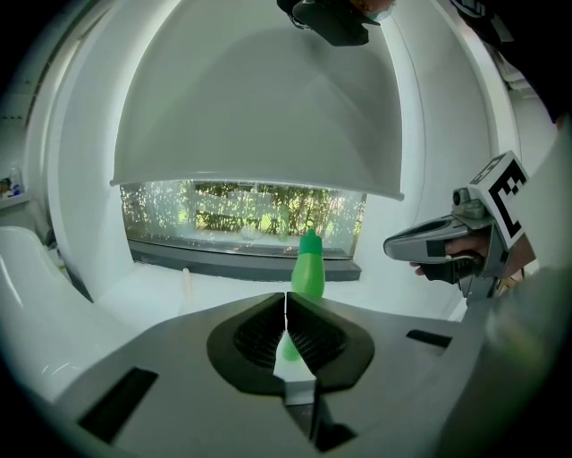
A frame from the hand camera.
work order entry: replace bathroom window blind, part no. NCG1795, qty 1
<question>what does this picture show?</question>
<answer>a fisheye view past a gripper's black fingers toward a green bottle by a window with a pale blind pulled partly down, with another hand-held gripper on the right.</answer>
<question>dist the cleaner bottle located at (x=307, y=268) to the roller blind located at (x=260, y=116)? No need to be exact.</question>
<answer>Looks like 28 centimeters.</answer>
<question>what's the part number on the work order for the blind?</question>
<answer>it's NCG1795</answer>
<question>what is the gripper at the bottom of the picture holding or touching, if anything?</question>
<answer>it doesn't clearly seem to be holding anything, though something white and green shows between its fingers.</answer>
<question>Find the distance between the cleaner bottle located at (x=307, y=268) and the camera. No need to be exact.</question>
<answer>It's 16 centimeters away.</answer>
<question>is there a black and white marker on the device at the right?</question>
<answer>yes, there's a black and white square marker on it.</answer>
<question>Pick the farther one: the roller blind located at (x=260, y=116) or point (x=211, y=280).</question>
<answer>Point (x=211, y=280) sits farther back.</answer>
